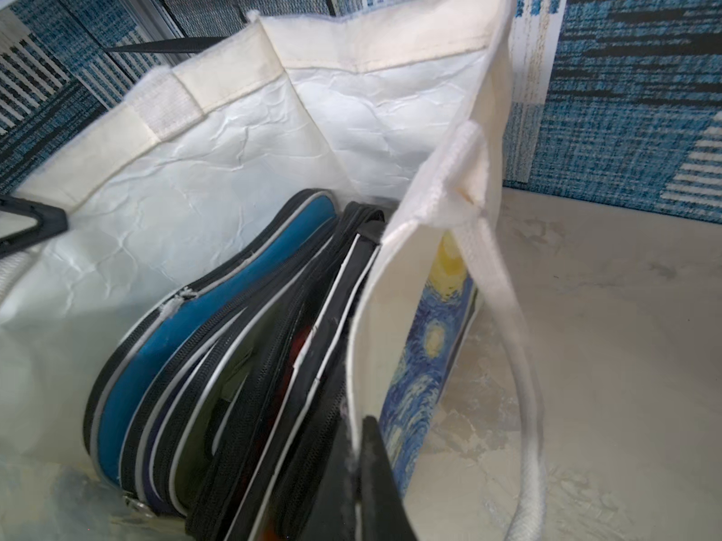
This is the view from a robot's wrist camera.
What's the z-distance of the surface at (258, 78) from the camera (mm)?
Its depth is about 204 millimetres.

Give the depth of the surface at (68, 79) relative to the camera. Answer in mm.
The surface at (68, 79) sits about 478 millimetres away.

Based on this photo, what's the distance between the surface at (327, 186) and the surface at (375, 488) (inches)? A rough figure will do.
9 inches

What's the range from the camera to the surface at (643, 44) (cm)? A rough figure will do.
I'd say 27 centimetres.

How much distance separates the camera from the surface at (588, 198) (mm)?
I'd estimate 408 millimetres.

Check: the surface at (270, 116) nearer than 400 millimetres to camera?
yes

